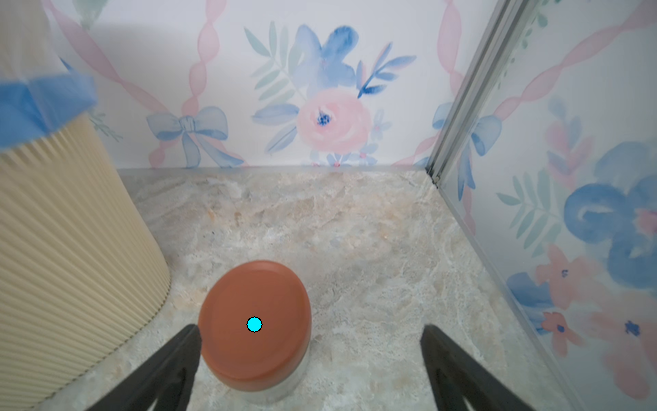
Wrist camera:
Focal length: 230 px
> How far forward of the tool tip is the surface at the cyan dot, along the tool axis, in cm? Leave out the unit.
4.9
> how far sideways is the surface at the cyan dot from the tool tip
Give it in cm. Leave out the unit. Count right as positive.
-4.4
